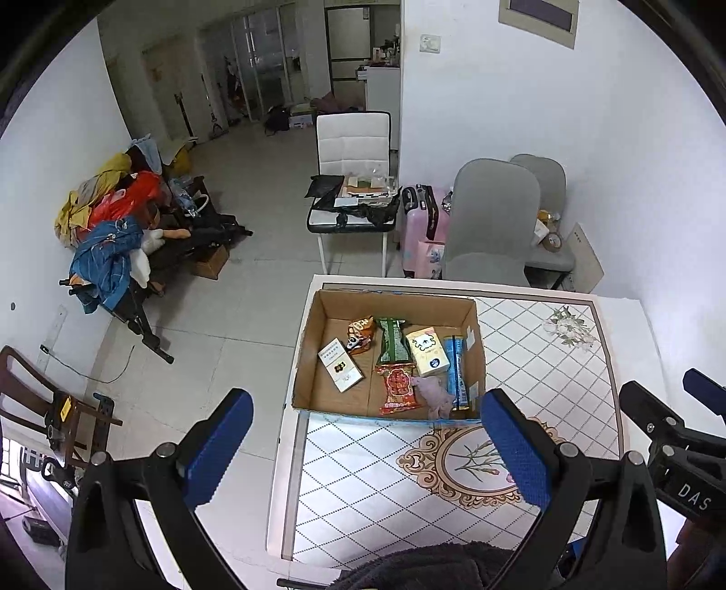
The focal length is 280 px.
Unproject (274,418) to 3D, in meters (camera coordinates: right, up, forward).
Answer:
(-0.440, -0.527, 1.201)

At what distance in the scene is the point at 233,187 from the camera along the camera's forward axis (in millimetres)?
2344

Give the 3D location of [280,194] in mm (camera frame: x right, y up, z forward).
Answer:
(-752, 981, 2187)

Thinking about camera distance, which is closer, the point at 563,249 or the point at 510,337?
the point at 510,337

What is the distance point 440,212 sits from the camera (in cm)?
123.2

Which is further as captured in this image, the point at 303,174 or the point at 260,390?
the point at 303,174

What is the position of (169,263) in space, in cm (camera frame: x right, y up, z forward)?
(-115.6, 26.0, 131.9)

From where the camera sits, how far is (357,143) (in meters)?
1.303

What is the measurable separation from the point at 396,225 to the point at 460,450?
1.340 meters

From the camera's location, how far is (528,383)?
55.2cm

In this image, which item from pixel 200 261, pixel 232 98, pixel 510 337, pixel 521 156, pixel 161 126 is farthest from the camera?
pixel 232 98

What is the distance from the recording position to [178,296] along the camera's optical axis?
5.328 feet

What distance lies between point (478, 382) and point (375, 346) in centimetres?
23.7

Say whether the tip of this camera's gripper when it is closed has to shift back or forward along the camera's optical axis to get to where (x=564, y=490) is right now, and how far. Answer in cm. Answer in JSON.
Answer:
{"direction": "back", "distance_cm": 8.3}

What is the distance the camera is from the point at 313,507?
43.0cm

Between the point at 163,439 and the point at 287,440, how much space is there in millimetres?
1211

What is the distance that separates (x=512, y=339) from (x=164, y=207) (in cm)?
216.6

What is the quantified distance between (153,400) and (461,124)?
2231 mm

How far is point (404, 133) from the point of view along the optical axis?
1.158 metres

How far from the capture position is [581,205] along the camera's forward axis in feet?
3.476

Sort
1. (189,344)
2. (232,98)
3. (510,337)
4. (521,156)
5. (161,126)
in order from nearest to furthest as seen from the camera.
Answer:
(510,337) → (521,156) → (189,344) → (161,126) → (232,98)

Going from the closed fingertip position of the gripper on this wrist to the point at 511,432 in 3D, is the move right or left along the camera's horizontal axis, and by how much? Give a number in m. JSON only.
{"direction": "right", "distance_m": 0.051}

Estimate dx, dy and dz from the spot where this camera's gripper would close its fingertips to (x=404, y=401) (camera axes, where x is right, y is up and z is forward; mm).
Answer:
(71, -144, 379)

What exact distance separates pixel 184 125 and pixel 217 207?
2545mm

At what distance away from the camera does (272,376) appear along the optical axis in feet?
4.335

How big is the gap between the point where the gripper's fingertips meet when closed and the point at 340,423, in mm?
447

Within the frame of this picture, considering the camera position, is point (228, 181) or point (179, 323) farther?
point (228, 181)
